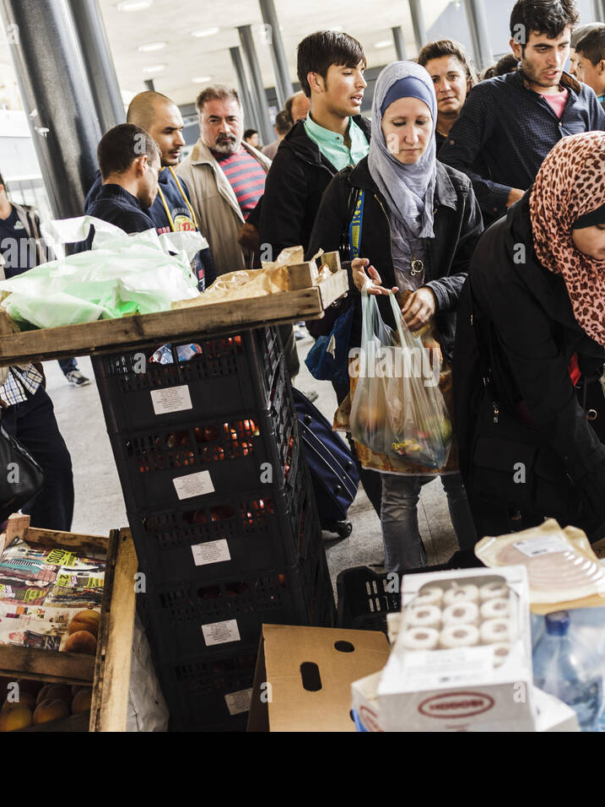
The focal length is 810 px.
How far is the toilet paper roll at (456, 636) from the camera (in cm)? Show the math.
Endpoints: (439, 638), (479, 634)
Real size ≈ 5.5 cm
Size in pixels = √((479 - 439)² + (638 - 634)²) = 40 px
Distance from the camera = focal length × real size / size in pixels = 810 × 5.5 / 40 = 111.4 cm
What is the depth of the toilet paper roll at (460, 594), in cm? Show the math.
Endpoints: (443, 597), (478, 592)
Real size ≈ 5.3 cm
Size in pixels = √((478 - 443)² + (597 - 592)²) = 35 px
Distance from the camera = focal length × real size / size in pixels = 810 × 5.3 / 35 = 122.7 cm
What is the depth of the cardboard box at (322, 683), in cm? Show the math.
Endpoints: (256, 661), (386, 660)
Real size ≈ 26.9 cm
Size in pixels = √((386 - 256)² + (661 - 660)²) = 130 px
Distance from the camera = focal length × real size / size in pixels = 810 × 26.9 / 130 = 167.6 cm
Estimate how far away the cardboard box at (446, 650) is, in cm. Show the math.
Endpoints: (459, 570), (458, 730)
Real size ≈ 20.3 cm
Size in pixels = √((459 - 458)² + (730 - 570)²) = 160 px
Distance from the camera = focal length × real size / size in pixels = 810 × 20.3 / 160 = 102.8 cm
